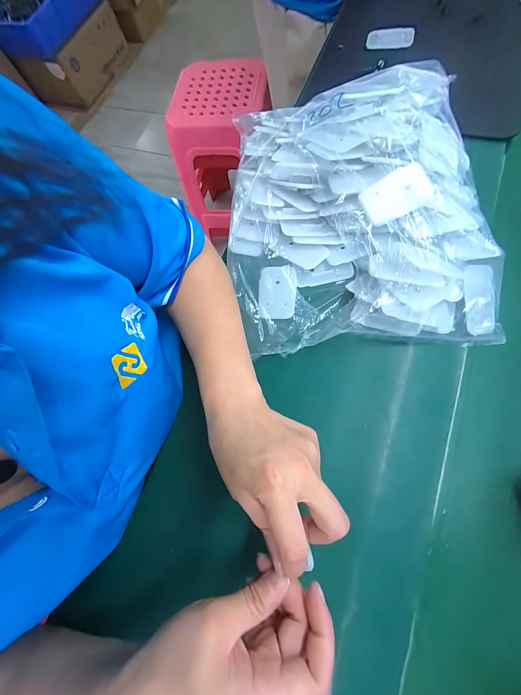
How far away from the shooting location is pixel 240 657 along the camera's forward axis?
16.0 centimetres

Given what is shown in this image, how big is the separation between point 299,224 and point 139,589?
0.413 m

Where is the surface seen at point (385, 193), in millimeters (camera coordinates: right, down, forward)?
(130, -160, 282)

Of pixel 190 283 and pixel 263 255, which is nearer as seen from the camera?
pixel 190 283

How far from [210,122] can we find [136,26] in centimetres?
186.6

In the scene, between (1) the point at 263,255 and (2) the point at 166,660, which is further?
(1) the point at 263,255

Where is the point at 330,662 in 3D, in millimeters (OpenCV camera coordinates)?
(40, 180, 156)

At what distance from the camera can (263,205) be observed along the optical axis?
0.324 metres

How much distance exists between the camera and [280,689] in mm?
149

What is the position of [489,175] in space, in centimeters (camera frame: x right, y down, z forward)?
(29.0, -21.8, 34.6)

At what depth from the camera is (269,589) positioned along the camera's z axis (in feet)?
0.602

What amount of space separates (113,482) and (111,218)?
182mm

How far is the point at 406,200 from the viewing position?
281 millimetres

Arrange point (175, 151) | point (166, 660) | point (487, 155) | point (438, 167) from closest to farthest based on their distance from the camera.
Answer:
1. point (166, 660)
2. point (438, 167)
3. point (487, 155)
4. point (175, 151)

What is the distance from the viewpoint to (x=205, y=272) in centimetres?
28.4

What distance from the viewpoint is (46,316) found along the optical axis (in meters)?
0.144

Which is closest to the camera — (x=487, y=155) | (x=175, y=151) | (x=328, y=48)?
(x=487, y=155)

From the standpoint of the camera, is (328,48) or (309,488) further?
(328,48)

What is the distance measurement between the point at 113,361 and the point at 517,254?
452 millimetres

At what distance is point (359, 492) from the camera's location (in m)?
0.260

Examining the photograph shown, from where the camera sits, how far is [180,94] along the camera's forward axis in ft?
2.664

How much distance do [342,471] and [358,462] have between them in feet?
0.059

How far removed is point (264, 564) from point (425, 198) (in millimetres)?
358
